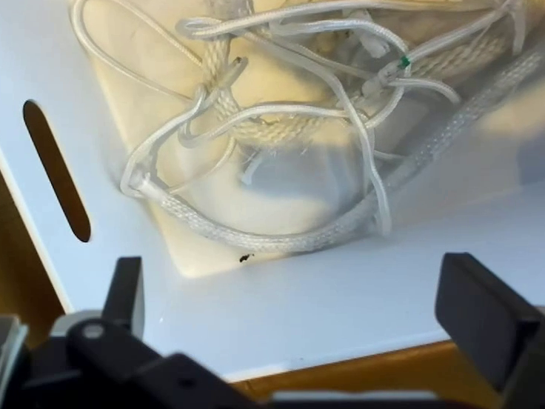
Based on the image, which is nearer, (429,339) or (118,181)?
(429,339)

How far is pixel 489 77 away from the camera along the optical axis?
39.7cm

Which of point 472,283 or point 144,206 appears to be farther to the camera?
point 144,206

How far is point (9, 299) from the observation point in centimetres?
34.8

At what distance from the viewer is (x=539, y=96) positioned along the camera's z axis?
0.40 m

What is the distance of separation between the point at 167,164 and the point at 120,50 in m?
0.10

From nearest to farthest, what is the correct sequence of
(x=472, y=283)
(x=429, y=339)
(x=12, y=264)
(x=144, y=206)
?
(x=472, y=283), (x=429, y=339), (x=12, y=264), (x=144, y=206)

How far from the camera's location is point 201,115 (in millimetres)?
424

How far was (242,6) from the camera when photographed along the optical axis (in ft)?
1.30

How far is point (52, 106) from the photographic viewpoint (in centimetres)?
35.9

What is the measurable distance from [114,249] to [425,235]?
0.23 m

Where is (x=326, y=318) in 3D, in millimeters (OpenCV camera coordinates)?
(32, 70, 338)

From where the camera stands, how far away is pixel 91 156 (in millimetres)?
390

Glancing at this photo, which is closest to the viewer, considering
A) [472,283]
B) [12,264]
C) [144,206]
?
[472,283]

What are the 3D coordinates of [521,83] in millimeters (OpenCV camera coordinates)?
(167, -82, 399)

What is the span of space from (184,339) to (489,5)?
300 millimetres

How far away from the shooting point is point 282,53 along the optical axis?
402mm

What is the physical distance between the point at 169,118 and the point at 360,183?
157 mm

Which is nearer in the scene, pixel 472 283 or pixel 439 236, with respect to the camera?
pixel 472 283

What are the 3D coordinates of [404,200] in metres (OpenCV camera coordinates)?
(0.098, -0.003, 0.430)

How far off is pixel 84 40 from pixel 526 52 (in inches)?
12.35

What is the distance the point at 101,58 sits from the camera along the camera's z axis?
413 mm

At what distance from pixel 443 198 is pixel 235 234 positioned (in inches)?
6.33
